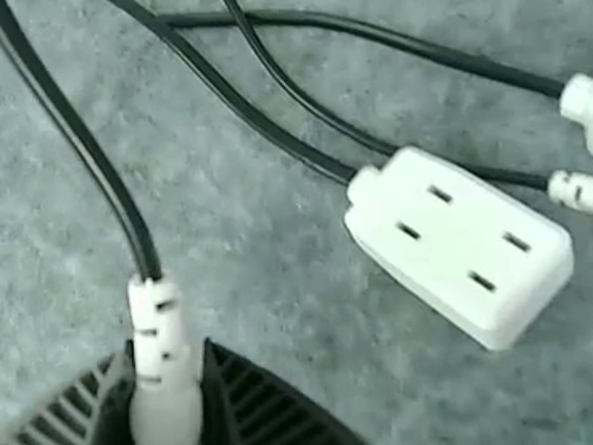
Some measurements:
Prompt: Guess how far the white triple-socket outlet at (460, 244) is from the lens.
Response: about 17.8 centimetres

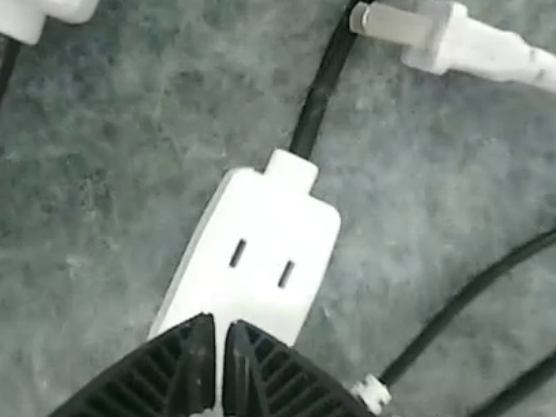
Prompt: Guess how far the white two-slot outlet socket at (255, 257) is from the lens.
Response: about 13.7 centimetres

